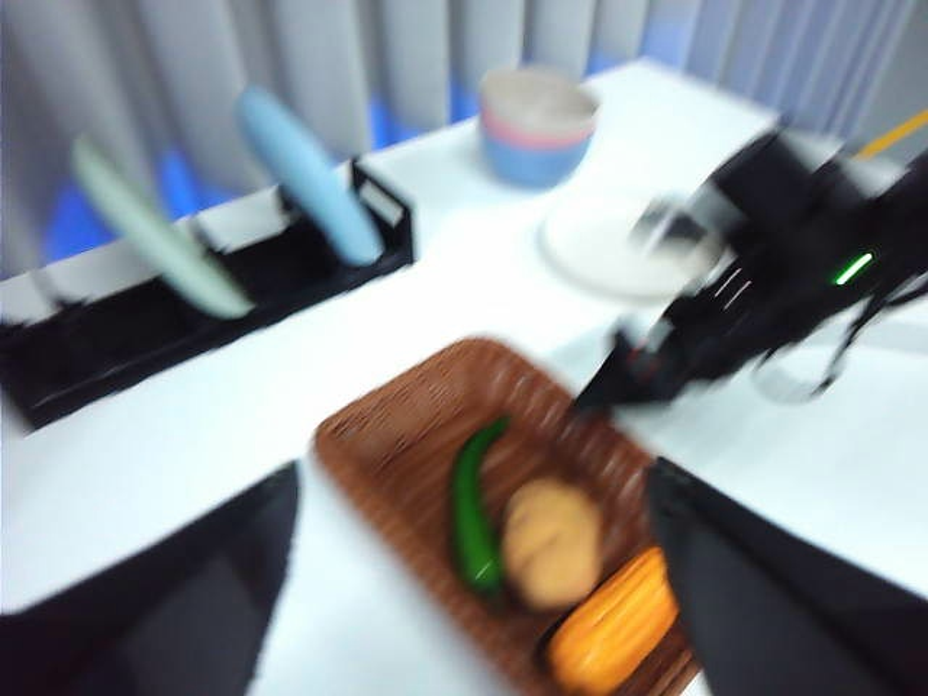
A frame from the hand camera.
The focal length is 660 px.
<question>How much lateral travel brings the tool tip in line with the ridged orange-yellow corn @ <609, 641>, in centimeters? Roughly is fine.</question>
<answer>The lateral shift required before the jaws line up with the ridged orange-yellow corn @ <609, 641> is 8 cm right.</answer>
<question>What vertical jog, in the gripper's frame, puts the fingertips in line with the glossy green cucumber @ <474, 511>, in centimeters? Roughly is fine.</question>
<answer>The TCP, moving up or down in gripper coordinates to center on the glossy green cucumber @ <474, 511>, needs to go 22 cm down.</answer>
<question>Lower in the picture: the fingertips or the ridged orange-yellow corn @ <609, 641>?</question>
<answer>In the picture, the ridged orange-yellow corn @ <609, 641> appears lower than the fingertips.</answer>
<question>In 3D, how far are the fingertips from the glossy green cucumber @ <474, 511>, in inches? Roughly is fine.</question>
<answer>The distance separating the glossy green cucumber @ <474, 511> from the fingertips is 15 in.</answer>
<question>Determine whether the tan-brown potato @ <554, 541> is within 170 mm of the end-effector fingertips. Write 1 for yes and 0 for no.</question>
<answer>0</answer>
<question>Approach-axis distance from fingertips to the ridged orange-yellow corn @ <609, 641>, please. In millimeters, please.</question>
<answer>To be level with the ridged orange-yellow corn @ <609, 641>, the gripper must still advance 201 mm.</answer>
